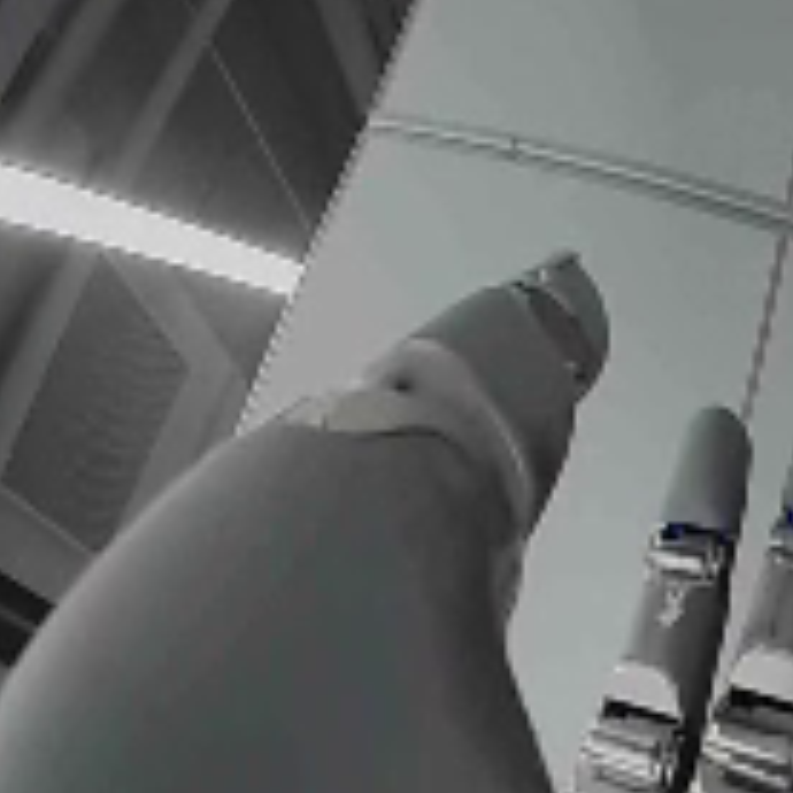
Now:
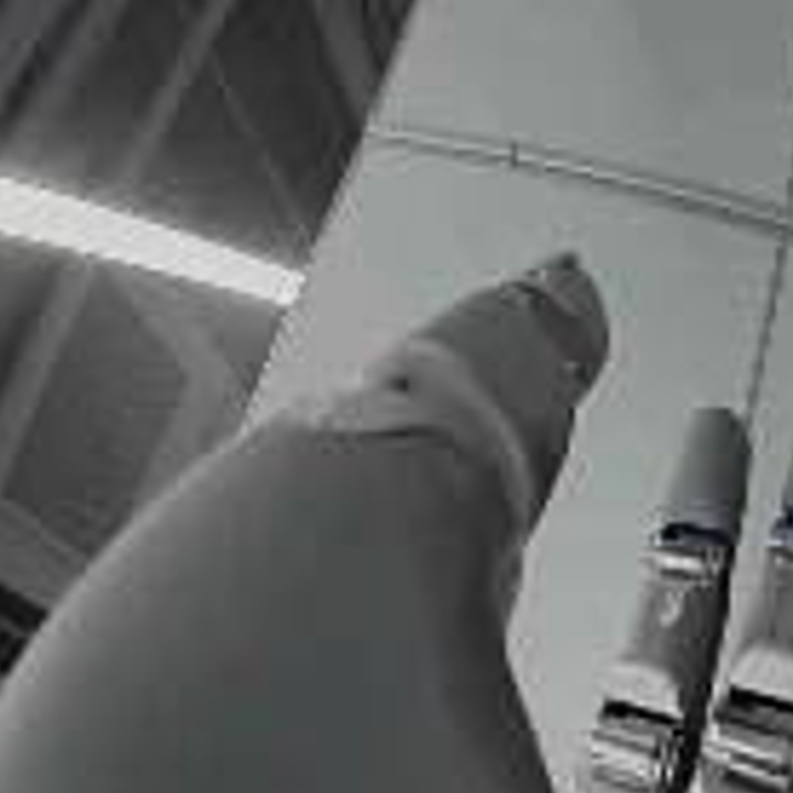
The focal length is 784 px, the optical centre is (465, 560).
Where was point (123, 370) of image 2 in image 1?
[124, 358]
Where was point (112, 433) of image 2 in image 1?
[111, 422]
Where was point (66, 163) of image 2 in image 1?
[68, 152]
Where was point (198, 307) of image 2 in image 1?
[197, 296]
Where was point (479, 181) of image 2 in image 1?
[481, 172]
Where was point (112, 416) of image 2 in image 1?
[111, 404]
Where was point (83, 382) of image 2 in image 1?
[83, 370]
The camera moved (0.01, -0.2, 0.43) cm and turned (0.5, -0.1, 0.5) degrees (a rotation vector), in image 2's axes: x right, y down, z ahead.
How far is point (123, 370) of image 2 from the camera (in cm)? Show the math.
Same point in image 1: (124, 358)
Lens distortion: too large to triangulate
Depth by eye: about 292.2 cm
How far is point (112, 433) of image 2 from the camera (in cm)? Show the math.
Same point in image 1: (111, 422)
Lens distortion: too large to triangulate
Depth by eye: about 294.8 cm
